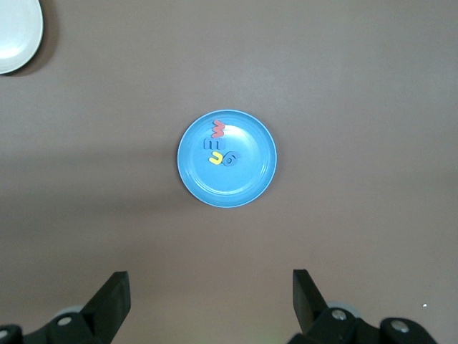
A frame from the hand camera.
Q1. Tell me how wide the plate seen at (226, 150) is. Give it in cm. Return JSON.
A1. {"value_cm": 19.7}

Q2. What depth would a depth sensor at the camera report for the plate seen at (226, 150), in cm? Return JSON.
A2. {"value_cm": 56.6}

